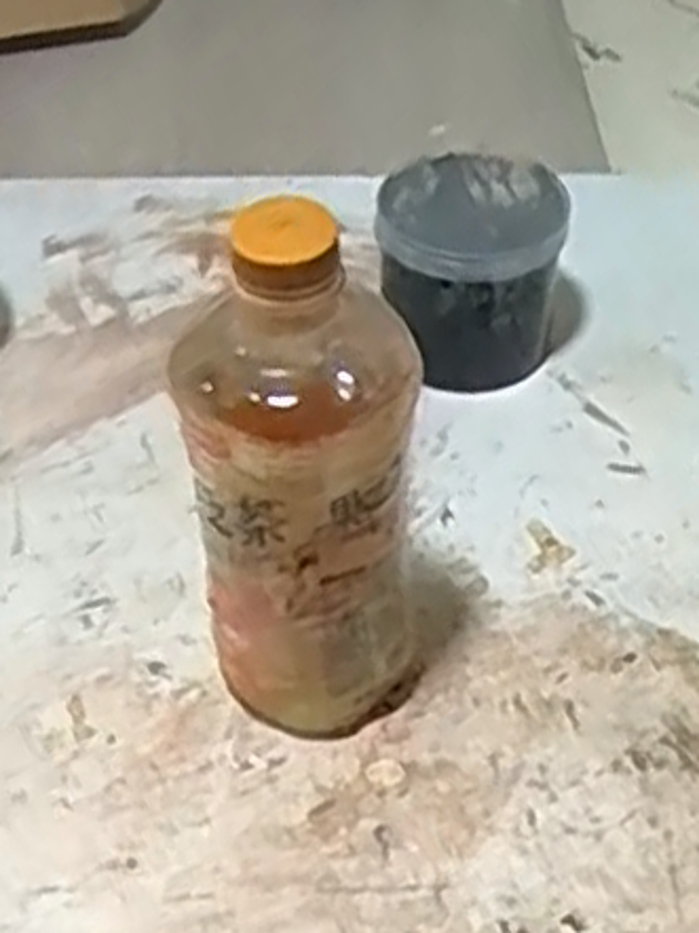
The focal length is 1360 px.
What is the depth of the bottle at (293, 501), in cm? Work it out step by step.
Opposite edges: (293, 196), (293, 735)
True size ≈ 16.9 cm
Size in the image = 735 - 196 = 539 px
Distance = focal length · true size / size in the image = 1360 · 16.9 / 539 = 42.6 cm
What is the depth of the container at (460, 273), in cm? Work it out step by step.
Opposite edges: (471, 152), (471, 393)
True size ≈ 10.7 cm
Size in the image = 393 - 152 = 241 px
Distance = focal length · true size / size in the image = 1360 · 10.7 / 241 = 60.4 cm
